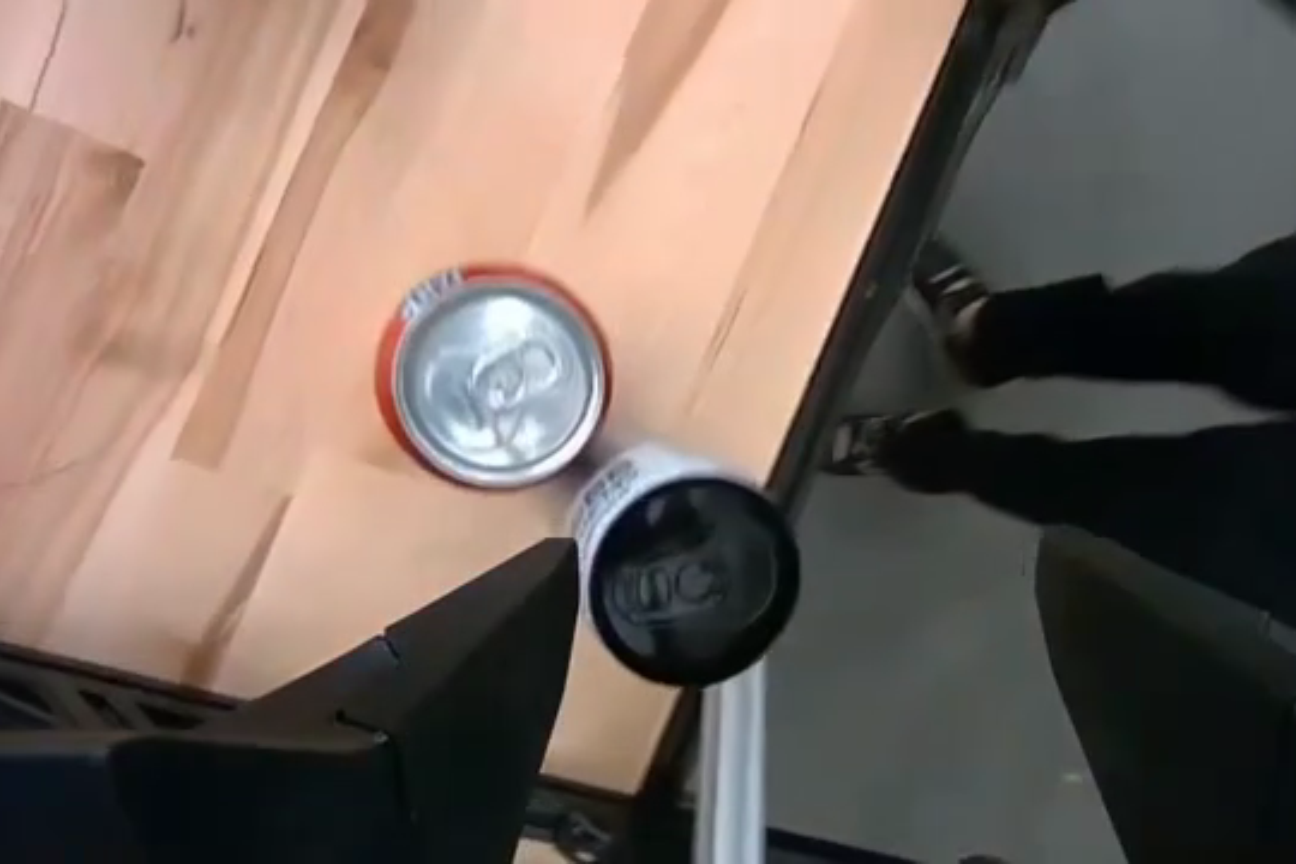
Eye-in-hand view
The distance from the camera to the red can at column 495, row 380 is 0.204 m.
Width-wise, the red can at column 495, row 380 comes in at 0.057 m.
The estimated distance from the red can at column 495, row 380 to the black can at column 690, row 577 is 0.072 m.
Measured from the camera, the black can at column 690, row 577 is 0.196 m away.
